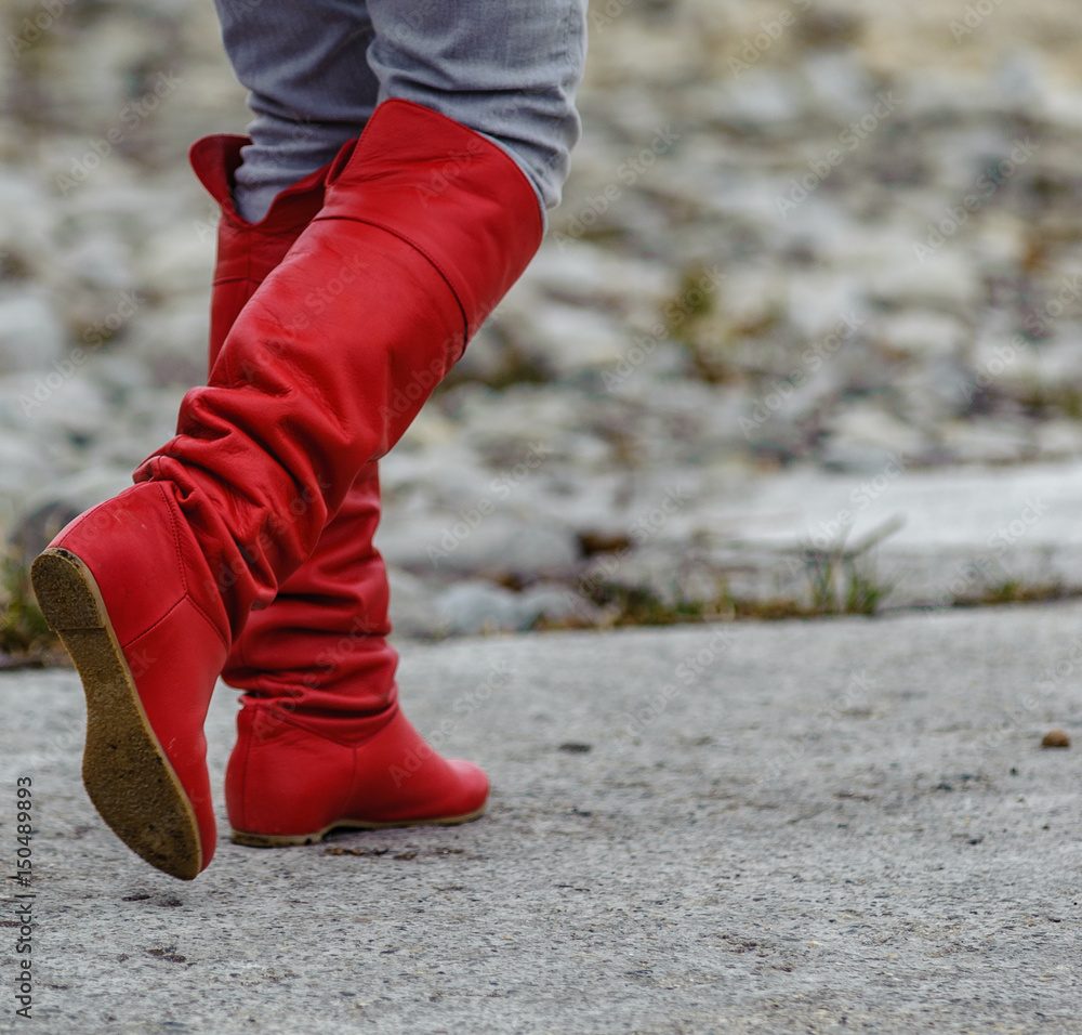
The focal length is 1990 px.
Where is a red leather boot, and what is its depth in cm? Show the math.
Location: (282, 469)
Edge pixels: (109, 821), (456, 122)
Size in pixels = sqrt((456 - 109)^2 + (821 - 122)^2) = 780 px
Physical size: about 54.0 cm
Depth = focal length * physical size / size in pixels = 1990 * 54.0 / 780 = 137.8 cm
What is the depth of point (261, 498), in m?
1.355
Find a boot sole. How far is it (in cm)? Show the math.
Location: (118, 723)
Edge pixels: (50, 548), (183, 879)
Size in pixels = sqrt((183 - 50)^2 + (879 - 548)^2) = 357 px
Physical size: about 23.6 cm
Depth = focal length * physical size / size in pixels = 1990 * 23.6 / 357 = 131.6 cm
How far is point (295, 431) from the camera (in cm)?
137.1
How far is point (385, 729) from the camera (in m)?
1.654
